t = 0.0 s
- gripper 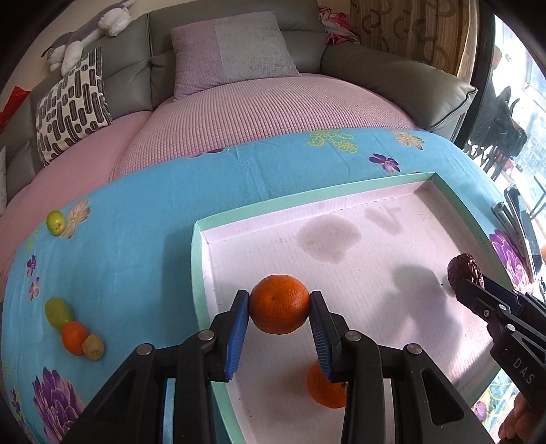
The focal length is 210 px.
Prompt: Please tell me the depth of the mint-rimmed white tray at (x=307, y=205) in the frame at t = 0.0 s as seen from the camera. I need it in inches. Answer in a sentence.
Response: The mint-rimmed white tray at (x=307, y=205) in the frame at t = 0.0 s has a depth from the camera of 7.5 inches.

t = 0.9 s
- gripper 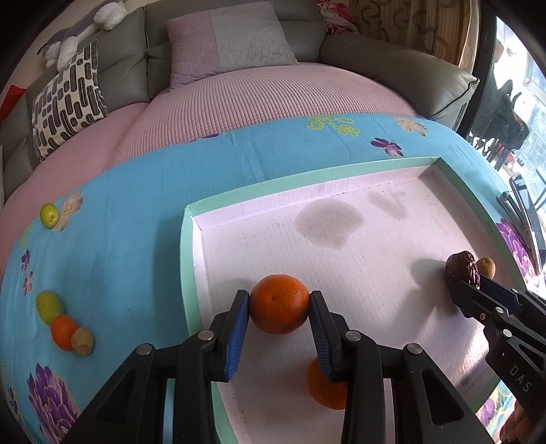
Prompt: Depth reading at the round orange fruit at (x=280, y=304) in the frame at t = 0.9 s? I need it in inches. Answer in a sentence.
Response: The range from the camera to the round orange fruit at (x=280, y=304) in the frame at t = 0.9 s is 4.1 inches.

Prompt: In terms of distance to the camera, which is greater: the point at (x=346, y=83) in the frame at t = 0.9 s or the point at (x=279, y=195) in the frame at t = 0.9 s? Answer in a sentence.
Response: Between the point at (x=346, y=83) in the frame at t = 0.9 s and the point at (x=279, y=195) in the frame at t = 0.9 s, the greater distance from the camera belongs to the point at (x=346, y=83) in the frame at t = 0.9 s.

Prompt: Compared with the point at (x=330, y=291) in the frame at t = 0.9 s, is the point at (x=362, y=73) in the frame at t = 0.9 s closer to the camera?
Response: No.

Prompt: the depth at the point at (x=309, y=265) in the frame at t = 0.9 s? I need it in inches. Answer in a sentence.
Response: From where the picture was taken, the point at (x=309, y=265) in the frame at t = 0.9 s is about 6.0 inches away.

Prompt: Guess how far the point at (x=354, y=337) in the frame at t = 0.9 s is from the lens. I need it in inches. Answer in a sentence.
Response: The point at (x=354, y=337) in the frame at t = 0.9 s appears at a camera distance of 2.9 inches.

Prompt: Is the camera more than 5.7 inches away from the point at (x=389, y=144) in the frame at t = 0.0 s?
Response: Yes.

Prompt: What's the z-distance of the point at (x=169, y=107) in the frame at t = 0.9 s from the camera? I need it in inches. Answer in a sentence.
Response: The distance between the lens and the point at (x=169, y=107) in the frame at t = 0.9 s is 14.1 inches.

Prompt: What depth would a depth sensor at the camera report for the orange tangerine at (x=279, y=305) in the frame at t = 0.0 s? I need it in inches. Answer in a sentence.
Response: The camera is separated from the orange tangerine at (x=279, y=305) in the frame at t = 0.0 s by 4.1 inches.

